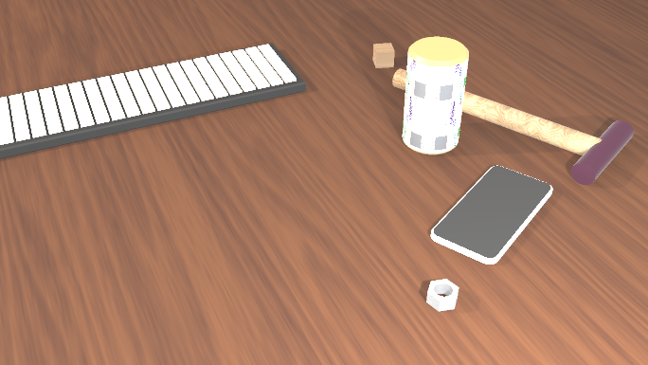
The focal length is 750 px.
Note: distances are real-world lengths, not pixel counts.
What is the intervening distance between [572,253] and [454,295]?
14.5cm

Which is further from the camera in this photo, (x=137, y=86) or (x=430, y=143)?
(x=137, y=86)

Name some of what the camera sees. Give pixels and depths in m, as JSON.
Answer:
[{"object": "keyboard", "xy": [120, 102], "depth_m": 0.946}, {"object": "block", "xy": [384, 55], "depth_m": 1.032}, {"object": "nut", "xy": [442, 289], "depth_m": 0.692}, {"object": "phone", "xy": [492, 214], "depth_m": 0.774}]

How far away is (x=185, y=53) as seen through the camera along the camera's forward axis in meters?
1.08

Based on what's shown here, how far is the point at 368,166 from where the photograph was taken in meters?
0.86

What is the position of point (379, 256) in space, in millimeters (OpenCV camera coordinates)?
(54, 72, 736)

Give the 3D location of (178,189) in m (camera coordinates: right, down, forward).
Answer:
(-0.161, 0.007, 0.824)

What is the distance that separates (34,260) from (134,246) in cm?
9.8

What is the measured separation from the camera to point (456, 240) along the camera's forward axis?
74.3cm

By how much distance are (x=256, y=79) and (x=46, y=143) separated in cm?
27.8

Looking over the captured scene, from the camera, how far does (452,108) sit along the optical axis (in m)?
0.84

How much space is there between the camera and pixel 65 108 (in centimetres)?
93.0

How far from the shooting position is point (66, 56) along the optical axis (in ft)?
3.54

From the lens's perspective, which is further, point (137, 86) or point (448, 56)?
point (137, 86)

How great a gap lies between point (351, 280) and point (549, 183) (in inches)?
10.50

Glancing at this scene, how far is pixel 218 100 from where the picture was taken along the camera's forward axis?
95.0cm

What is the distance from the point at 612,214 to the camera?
78.6cm
